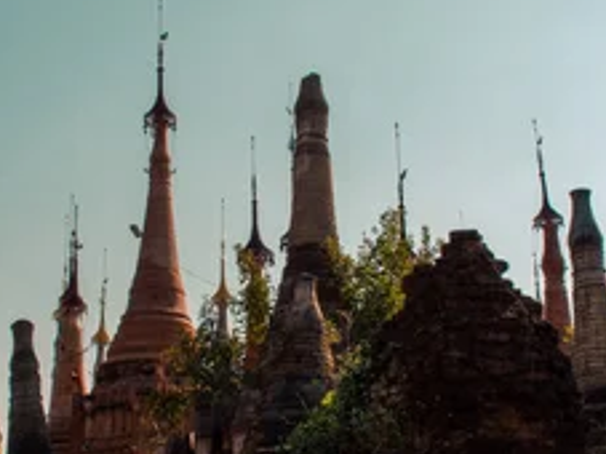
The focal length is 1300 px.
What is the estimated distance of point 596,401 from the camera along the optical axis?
16167 mm

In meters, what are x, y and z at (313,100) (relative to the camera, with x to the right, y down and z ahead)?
(0.18, -2.30, 23.70)

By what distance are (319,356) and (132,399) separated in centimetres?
1259

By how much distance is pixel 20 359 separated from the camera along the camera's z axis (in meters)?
20.6

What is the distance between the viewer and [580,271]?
1837 centimetres

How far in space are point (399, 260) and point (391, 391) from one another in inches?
543

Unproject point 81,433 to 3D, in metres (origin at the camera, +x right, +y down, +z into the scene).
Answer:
(-4.67, 4.36, 27.08)

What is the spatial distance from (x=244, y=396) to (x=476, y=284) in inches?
257

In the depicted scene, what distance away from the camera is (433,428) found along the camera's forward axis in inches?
307

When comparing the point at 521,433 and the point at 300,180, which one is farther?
the point at 300,180

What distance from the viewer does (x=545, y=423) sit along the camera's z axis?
7.89m

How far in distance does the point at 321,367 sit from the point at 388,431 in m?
4.92

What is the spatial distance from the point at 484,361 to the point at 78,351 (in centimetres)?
2367

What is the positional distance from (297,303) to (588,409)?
4086mm

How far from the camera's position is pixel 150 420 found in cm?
2400

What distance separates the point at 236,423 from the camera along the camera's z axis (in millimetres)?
14359

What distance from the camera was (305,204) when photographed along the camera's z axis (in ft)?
73.6

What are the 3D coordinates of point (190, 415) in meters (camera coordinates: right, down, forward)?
(-1.91, 3.20, 21.98)

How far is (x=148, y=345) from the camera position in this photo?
84.3ft
